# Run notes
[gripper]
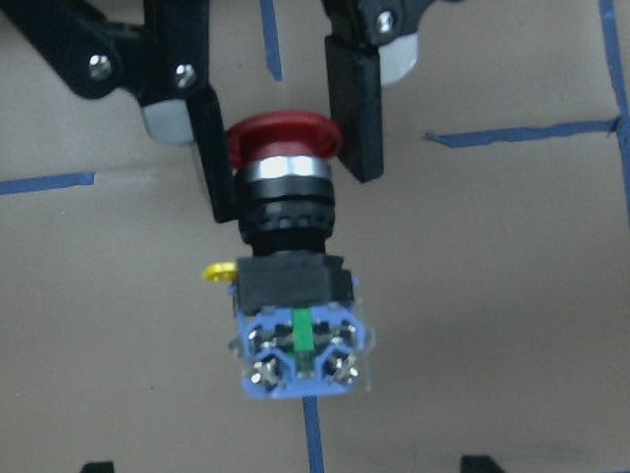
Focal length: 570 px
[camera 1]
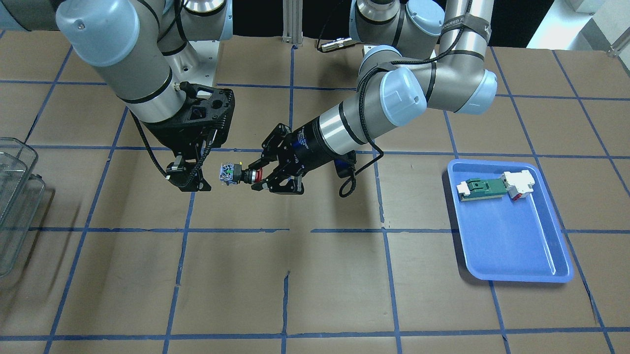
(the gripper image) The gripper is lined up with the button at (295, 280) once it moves 0.5 cm to the right and 5.1 cm up.
